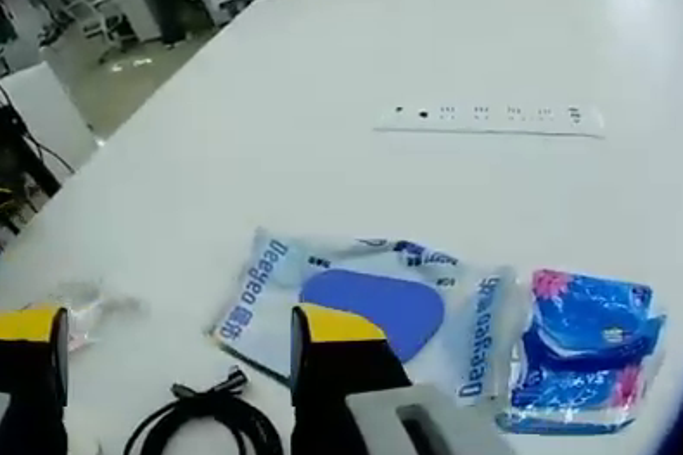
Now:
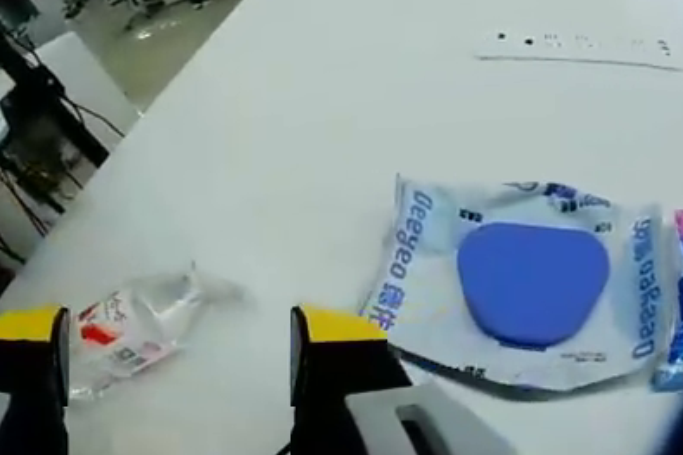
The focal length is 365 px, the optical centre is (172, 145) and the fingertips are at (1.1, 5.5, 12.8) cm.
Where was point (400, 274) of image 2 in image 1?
[250, 300]
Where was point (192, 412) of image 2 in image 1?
[95, 389]
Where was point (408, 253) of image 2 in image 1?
[259, 285]
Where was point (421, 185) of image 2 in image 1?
[276, 236]
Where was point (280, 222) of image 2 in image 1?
[175, 254]
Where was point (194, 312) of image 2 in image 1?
[100, 315]
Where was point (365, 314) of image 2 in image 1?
[219, 327]
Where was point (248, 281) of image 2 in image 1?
[144, 295]
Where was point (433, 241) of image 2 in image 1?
[282, 278]
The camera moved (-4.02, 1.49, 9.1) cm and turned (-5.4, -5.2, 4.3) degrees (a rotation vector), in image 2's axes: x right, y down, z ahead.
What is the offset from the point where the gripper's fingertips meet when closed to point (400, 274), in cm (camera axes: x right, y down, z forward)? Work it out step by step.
In image 1: (250, 300)
Lens distortion: too large to triangulate
Depth by eye: about 17.3 cm
Right of the camera: about 13.3 cm
Down from the camera: about 7.5 cm
From the fingertips = (right, down, depth) - fingertips = (13.3, 7.5, 17.3) - (1.1, 5.5, 12.8) = (12.2, 2.0, 4.5) cm
Between the fingers? no
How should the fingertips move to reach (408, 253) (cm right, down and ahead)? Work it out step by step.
In image 1: (259, 285)
Lens distortion: too large to triangulate
Depth by eye: about 17.7 cm
Right of the camera: about 14.1 cm
Down from the camera: about 6.4 cm
From the fingertips = (right, down, depth) - fingertips = (14.1, 6.4, 17.7) - (1.1, 5.5, 12.8) = (13.0, 0.9, 4.9) cm
Between the fingers? no
